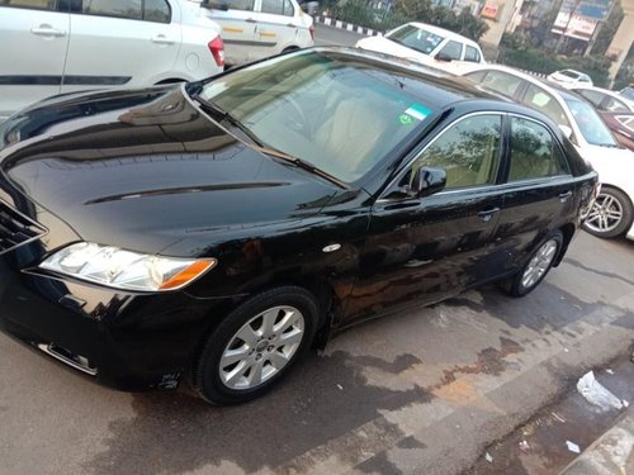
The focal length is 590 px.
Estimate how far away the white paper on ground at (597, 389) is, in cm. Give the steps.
Opposite edges: (584, 374), (620, 409)
Actual span ≈ 35.3 cm
Span in the image = √((620 − 584)² + (409 − 374)²) = 50 px
Depth = focal length × actual span / span in the image = 590 × 35.3 / 50 = 416.5 cm
